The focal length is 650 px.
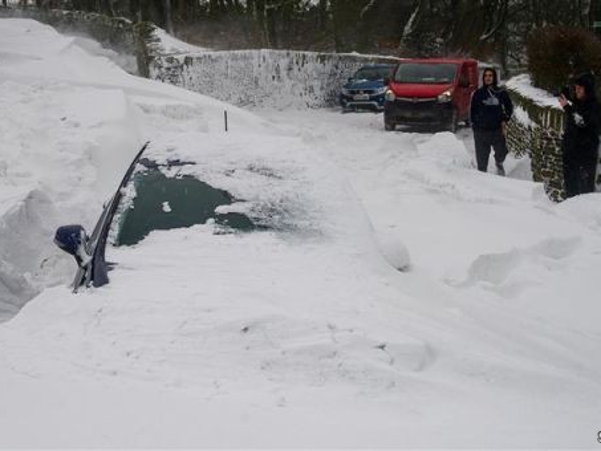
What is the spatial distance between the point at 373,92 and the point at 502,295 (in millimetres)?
14001

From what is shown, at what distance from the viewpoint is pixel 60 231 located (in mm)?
3858

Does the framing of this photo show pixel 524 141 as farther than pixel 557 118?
Yes

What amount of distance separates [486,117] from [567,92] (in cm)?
214

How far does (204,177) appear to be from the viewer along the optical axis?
189 inches

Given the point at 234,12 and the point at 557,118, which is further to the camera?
the point at 234,12

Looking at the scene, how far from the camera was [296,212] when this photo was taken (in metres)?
4.52

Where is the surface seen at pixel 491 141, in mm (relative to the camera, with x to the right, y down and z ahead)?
(2868, -1265, 9847)

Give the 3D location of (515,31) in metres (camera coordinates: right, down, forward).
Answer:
(10.30, -9.31, 31.44)

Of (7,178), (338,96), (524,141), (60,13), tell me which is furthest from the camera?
(60,13)

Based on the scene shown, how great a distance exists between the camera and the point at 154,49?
18.2m

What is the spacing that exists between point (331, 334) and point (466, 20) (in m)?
31.0

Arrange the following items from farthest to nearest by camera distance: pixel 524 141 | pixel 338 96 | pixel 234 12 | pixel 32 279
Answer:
pixel 234 12, pixel 338 96, pixel 524 141, pixel 32 279

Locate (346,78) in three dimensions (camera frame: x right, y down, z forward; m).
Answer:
(1.57, -4.96, 22.10)

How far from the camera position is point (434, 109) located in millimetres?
14772

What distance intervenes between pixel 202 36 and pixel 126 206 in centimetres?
3096

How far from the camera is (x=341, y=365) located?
2.96 metres

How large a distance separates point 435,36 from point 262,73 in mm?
14420

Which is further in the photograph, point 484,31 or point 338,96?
point 484,31

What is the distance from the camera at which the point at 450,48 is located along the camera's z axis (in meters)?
31.3

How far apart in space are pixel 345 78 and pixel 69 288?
19.2 meters

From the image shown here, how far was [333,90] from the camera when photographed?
21494 mm

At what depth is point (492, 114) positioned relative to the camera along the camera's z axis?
952 centimetres
